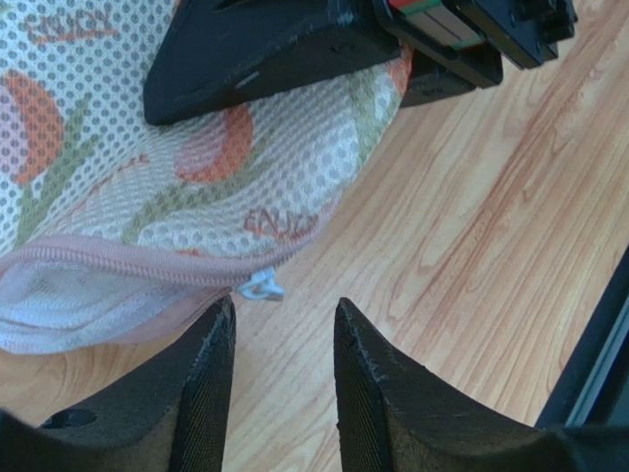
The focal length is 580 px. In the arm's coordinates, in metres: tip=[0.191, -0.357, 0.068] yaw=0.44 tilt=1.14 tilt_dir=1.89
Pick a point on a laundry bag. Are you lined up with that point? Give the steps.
Laundry bag: at (4, 116)
Where the gripper would land if it went straight down: (242, 334)
Offset right in the picture ≈ -0.075 m
Offset up in the picture ≈ 0.051 m
Picture right, in the arm's axes = (cos(yaw), sin(yaw)) = (cos(0.44), sin(0.44)) = (0.905, 0.426)
Picture up, in the arm's axes = (-sin(yaw), cos(yaw)) = (-0.426, 0.905)
Move = offset right × picture right + offset up × picture up = -0.075 × (0.905, 0.426) + 0.051 × (-0.426, 0.905) = (-0.090, 0.014) m
New position = tip + move = (0.191, -0.357) + (-0.090, 0.014) = (0.101, -0.343) m
Length of the move = √((-0.090)² + 0.014²) = 0.091 m
Lined up (within 0.02 m)? 0.091 ≥ 0.02, so no
